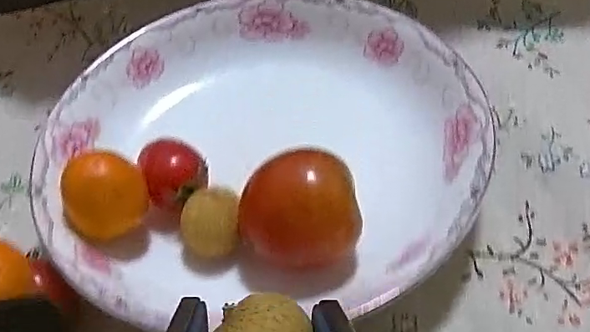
1. If I stand where the camera is, which way do I move my hand to go from the big red tomato at (301, 206) to the small red tomato at (171, 169), right or left?
Left.
2. Sweeping sideways from the photo's centre, which direction gets you to the orange fruit at (104, 194) before you hit the edge, left or right?
Left.
3. If the small yellow fruit at (211, 222) is to end up where the big red tomato at (301, 206) is now, must it go left or right in the camera view?
Right.
4. Which of the small yellow fruit at (211, 222) or the small red tomato at (171, 169) leaves more empty space between itself and the bottom of the image?
The small red tomato.
